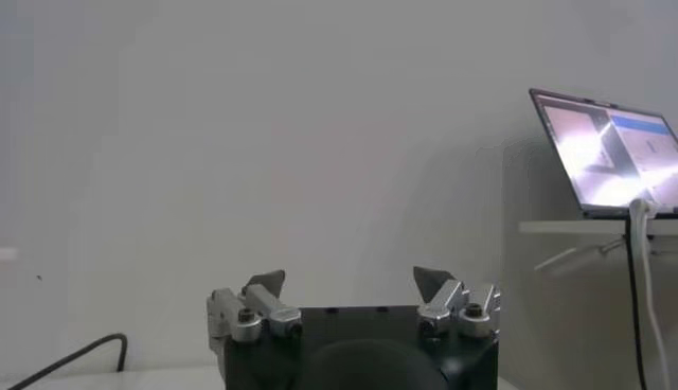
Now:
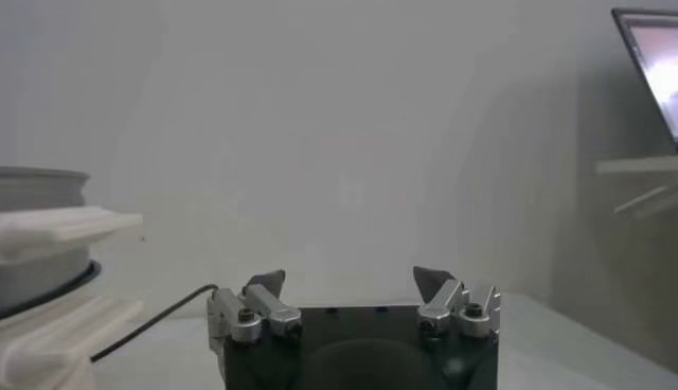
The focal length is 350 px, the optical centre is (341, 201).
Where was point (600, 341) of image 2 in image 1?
out of view
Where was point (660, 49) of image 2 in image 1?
[567, 127]
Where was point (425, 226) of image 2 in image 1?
[360, 276]
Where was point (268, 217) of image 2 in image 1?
[194, 260]
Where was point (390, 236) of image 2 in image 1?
[324, 286]
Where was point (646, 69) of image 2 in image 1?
[558, 143]
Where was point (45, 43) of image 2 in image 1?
out of view
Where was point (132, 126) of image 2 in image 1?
[45, 149]
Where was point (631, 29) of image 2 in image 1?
[545, 107]
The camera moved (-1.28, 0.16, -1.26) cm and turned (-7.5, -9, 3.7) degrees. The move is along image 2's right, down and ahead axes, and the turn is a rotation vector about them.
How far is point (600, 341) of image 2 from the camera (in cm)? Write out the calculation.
Match in image 1: out of view, so can't triangulate
Depth by eye ≈ 41.7 cm
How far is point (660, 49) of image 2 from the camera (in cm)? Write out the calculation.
Match in image 1: (567, 127)
Lens distortion: small
Corrected for the turn = (567, 127) rotated by (7.5, 9, -3.7) degrees = (659, 45)
Parallax in y = 45 - 49 = -4 px, too small to triangulate
Depth by eye ≈ 54.7 cm
